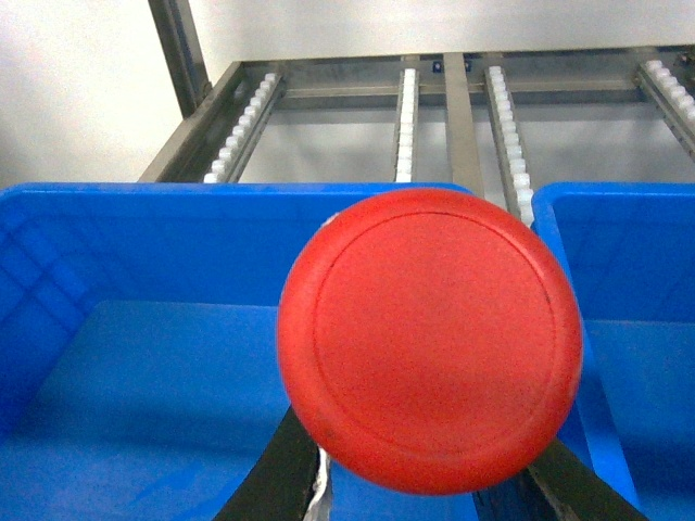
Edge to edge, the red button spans 4 centimeters.
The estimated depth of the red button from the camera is 6 centimeters.
